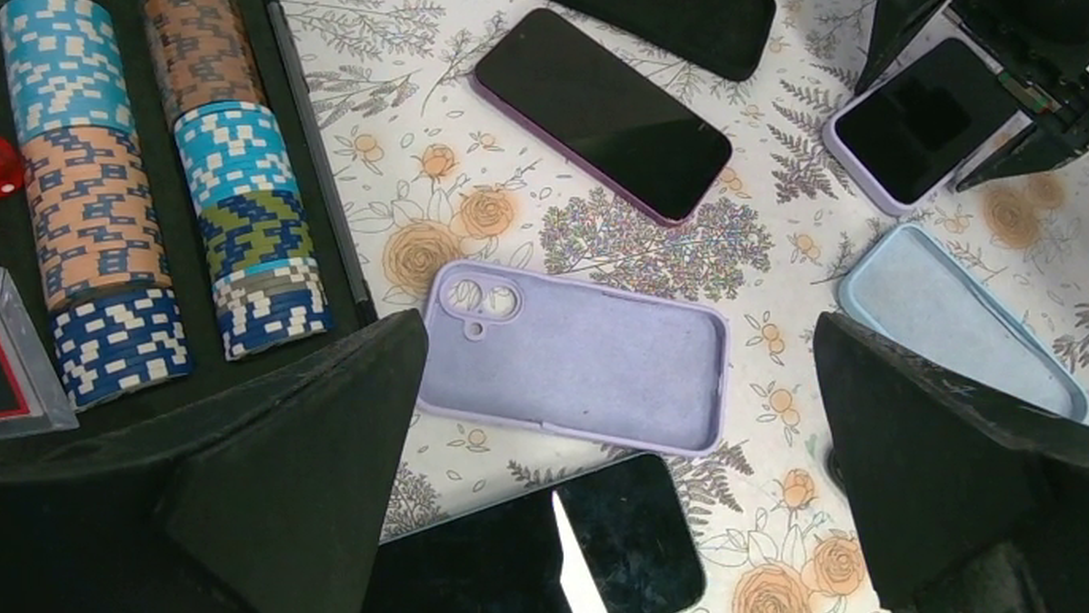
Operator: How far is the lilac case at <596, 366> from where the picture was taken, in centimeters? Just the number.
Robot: 33.8
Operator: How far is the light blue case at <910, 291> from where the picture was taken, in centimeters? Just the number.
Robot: 40.0
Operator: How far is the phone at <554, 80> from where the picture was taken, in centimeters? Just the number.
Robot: 39.0
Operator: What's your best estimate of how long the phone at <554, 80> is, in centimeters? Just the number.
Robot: 14.5
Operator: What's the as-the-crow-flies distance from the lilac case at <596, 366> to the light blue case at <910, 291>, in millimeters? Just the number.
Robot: 195
